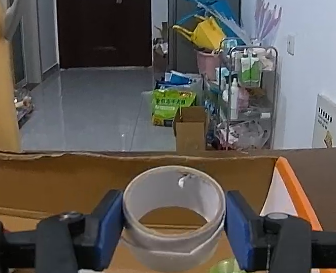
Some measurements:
How far does the camera sit from the spot at (115, 77)? Give it in metres.

4.2 m.

Estimate the true distance between the spot at (107, 64) and the spot at (334, 47). Give it in metres.

3.6 m.

Check if the spot at (292, 177) is closer to camera than the spot at (39, 60).

Yep.

Range to the spot at (334, 47)? Give it in metres.

1.2 m.

